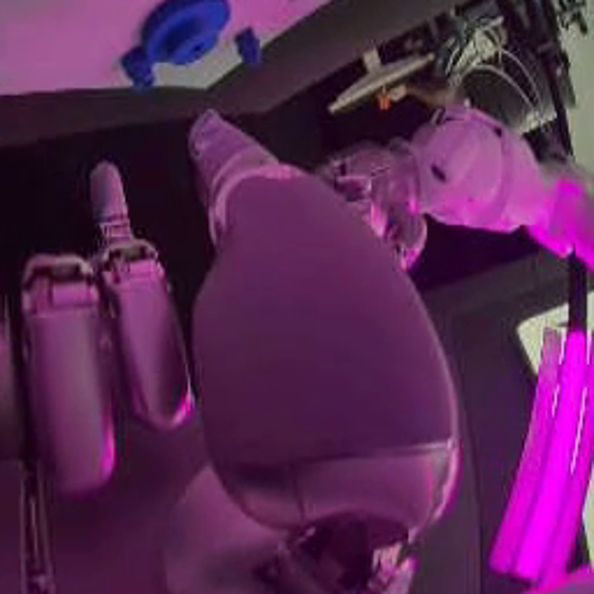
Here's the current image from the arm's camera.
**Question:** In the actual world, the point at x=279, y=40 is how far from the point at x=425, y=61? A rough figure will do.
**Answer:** 139 cm

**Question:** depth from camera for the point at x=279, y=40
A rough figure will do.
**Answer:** 30 cm

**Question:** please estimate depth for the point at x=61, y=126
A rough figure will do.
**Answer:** 21 cm

